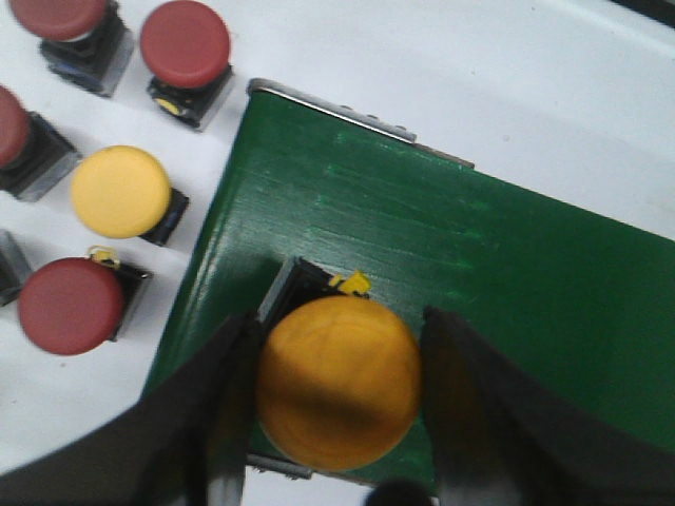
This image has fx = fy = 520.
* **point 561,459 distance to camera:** 2.5 inches.
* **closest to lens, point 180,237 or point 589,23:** Point 180,237.
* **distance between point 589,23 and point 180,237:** 11.8 inches.
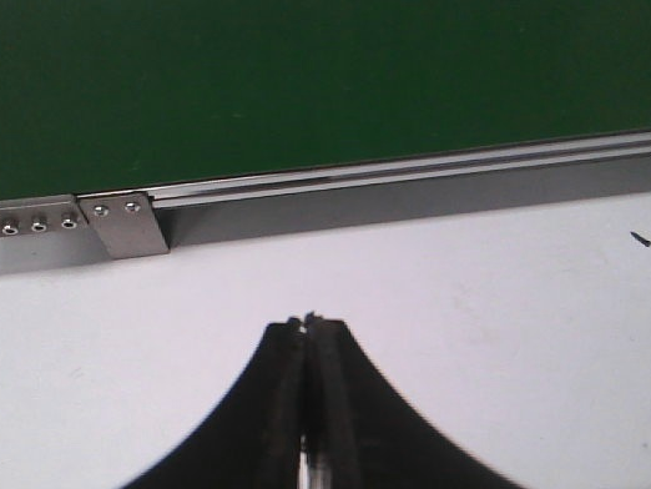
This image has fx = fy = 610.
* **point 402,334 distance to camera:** 13.8 inches.
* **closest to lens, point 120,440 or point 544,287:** Point 120,440.
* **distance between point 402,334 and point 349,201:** 3.6 inches.
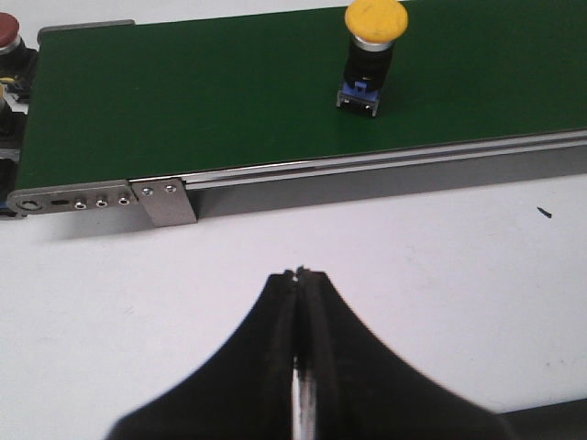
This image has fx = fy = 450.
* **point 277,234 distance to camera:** 14.3 inches.
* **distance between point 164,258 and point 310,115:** 6.2 inches.
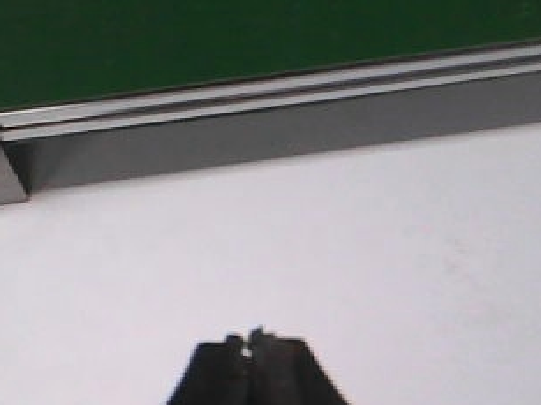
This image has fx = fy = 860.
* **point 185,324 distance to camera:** 13.2 inches.
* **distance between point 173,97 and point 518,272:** 6.2 inches.
